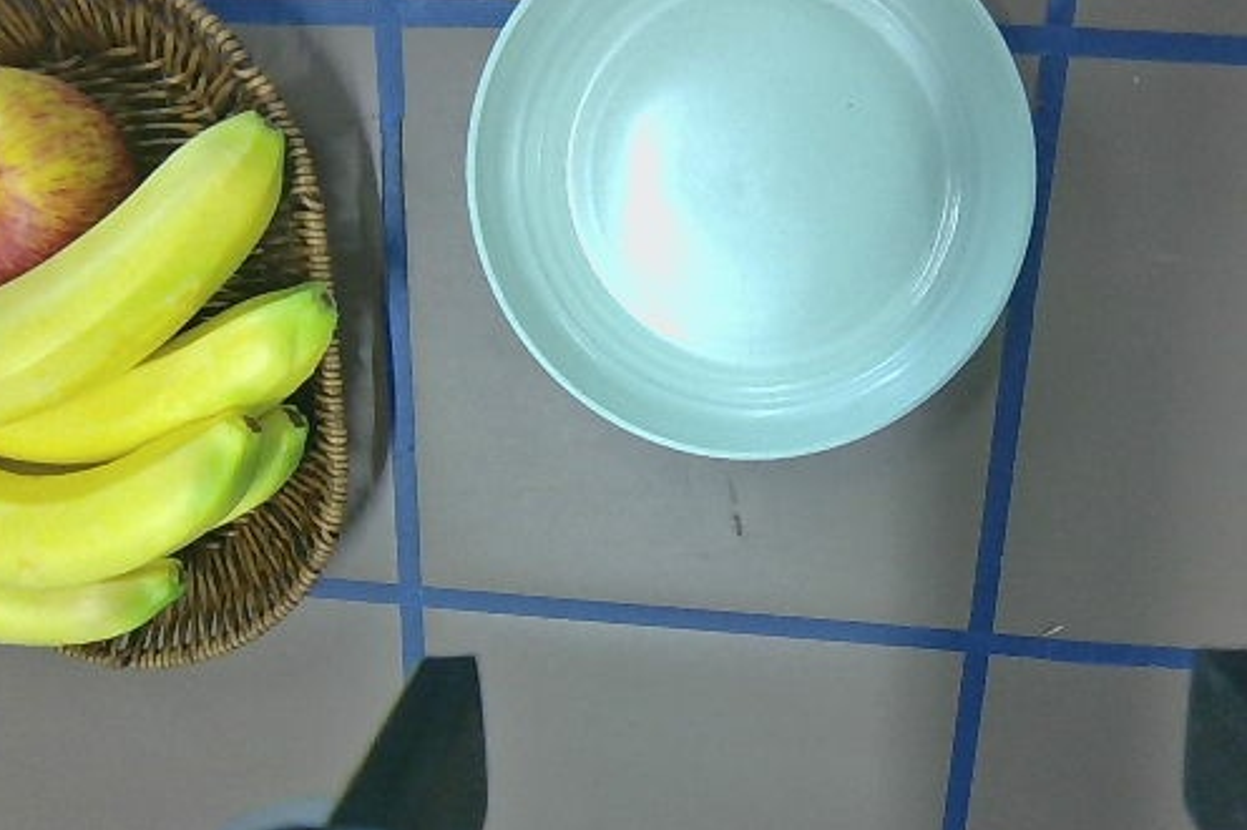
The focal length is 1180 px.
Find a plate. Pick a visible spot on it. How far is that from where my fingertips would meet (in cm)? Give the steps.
Where the fingertips would meet: at (833, 677), depth ≈ 15.9 cm
Plate: at (755, 144), depth ≈ 42.0 cm
Forward = object depth − fingertip depth = 42.0 − 15.9 = 26.1 cm
Right of the fingertips ≈ -0.9 cm
Down from the fingertips ≈ -12.7 cm
Total distance = √(forward² + right² + down²) = √(26.1² + (-0.9)² + (-12.7)²) = 29.0 cm
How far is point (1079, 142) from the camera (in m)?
0.417
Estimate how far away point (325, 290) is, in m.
0.410
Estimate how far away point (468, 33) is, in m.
0.423
